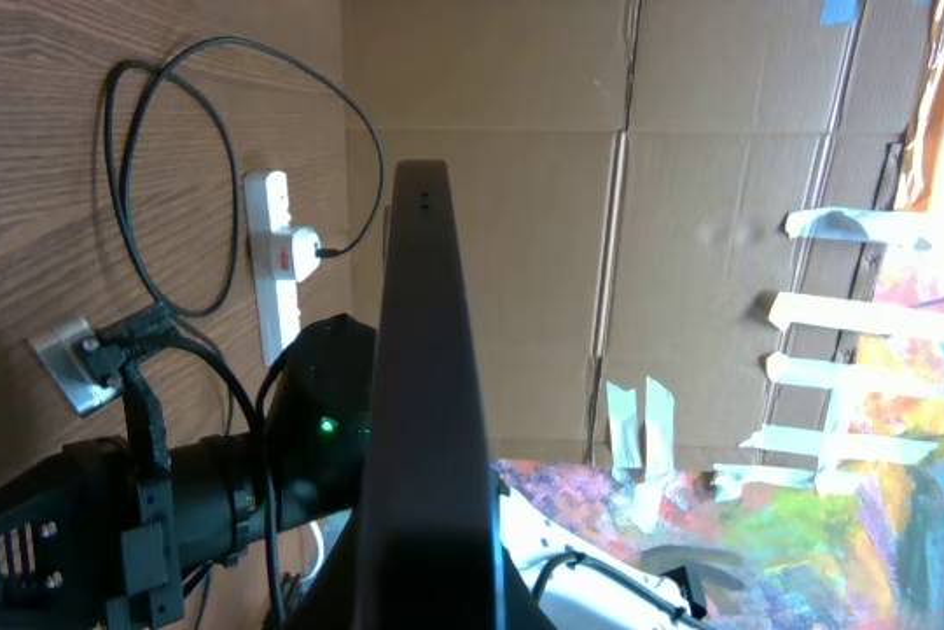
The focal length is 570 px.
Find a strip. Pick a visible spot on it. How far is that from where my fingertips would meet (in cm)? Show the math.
Where the fingertips would meet: at (423, 517), depth ≈ 9.5 cm
Strip: at (857, 447), depth ≈ 101.7 cm
Forward = object depth − fingertip depth = 101.7 − 9.5 = 92.2 cm
Right of the fingertips ≈ 77.6 cm
Down from the fingertips ≈ 20.3 cm
Straight-line distance = √(forward² + right² + down²) = √(92.2² + 77.6² + 20.3²) = 122.2 cm
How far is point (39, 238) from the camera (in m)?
0.30
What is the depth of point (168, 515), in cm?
23.6
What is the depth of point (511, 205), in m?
0.93
